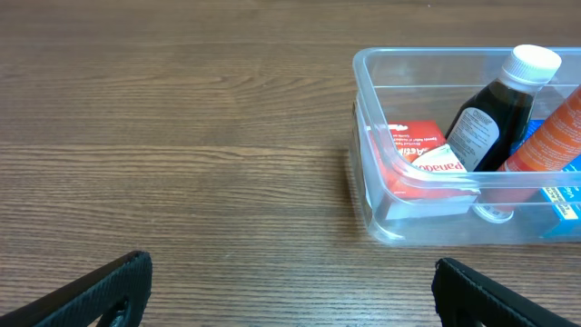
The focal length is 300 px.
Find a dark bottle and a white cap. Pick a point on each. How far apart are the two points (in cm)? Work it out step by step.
Dark bottle: at (491, 121), depth ~ 22.7 cm
White cap: at (531, 64), depth ~ 19.6 cm
Gap in the image plane ~ 3.4 cm
Depth gap = 22.7 - 19.6 = 3.1 cm
Total distance = sqrt(gap in the image plane**2 + depth gap**2) = sqrt(3.4**2 + 3.1**2) = 4.6 cm
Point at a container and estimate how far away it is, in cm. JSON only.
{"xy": [418, 82], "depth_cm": 25.5}
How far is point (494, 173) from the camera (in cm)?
16.0
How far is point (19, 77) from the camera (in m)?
0.363
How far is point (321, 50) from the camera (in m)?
0.424
